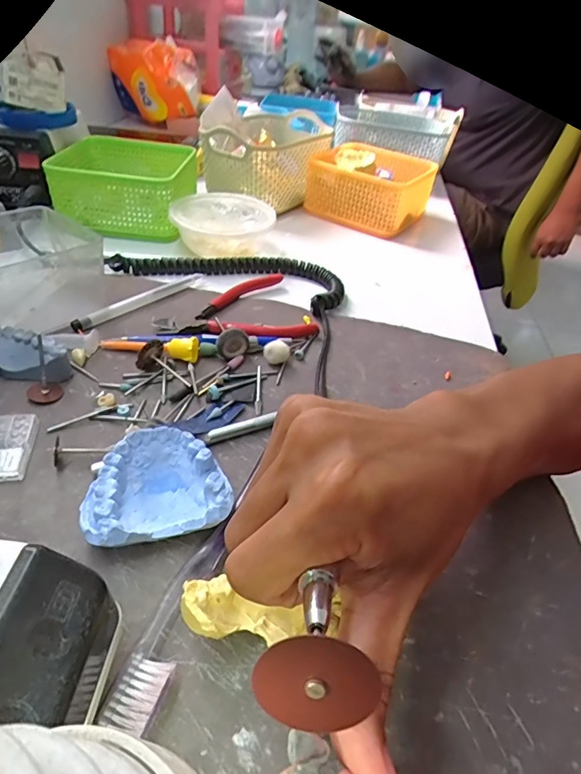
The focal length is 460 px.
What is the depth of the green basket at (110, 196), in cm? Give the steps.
Edges: (44, 173), (196, 191)
Actual size across the line of sight ≈ 17.2 cm
Apparent size = sqrt((196 - 44)^2 + (191 - 173)^2) = 153 px
Distance = focal length * actual size / apparent size = 460 * 17.2 / 153 = 51.7 cm
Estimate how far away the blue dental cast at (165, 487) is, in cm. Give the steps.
Edges: (81, 502), (233, 502)
Actual size across the line of sight ≈ 7.8 cm
Apparent size = 233 - 81 = 152 px
Distance = focal length * actual size / apparent size = 460 * 7.8 / 152 = 23.6 cm
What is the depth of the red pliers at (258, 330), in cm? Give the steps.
Edges: (181, 328), (317, 333)
Actual size across the line of sight ≈ 11.1 cm
Apparent size = sqrt((317 - 181)^2 + (333 - 328)^2) = 136 px
Distance = focal length * actual size / apparent size = 460 * 11.1 / 136 = 37.5 cm
